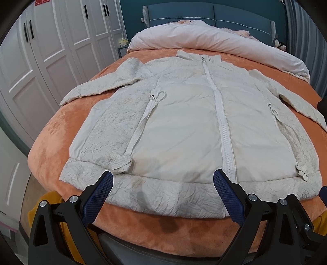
The camera is separated from point (150, 223) by 6.0 inches.
The estimated depth of the long cream padded coat seen at (184, 126) from the camera is 8.3 inches.
The scene depth at the orange bedspread seen at (61, 130) is 12.1 inches.
The camera's distance to point (168, 70) comes out to 16.8 inches.
The image puts point (246, 98) at a depth of 9.9 inches.
Between point (195, 105) and point (131, 183), the greater distance from the camera belongs to point (195, 105).
The distance between the lens and point (190, 246) is 4.8 inches.
Point (231, 173) appears at a camera distance of 6.0 inches.
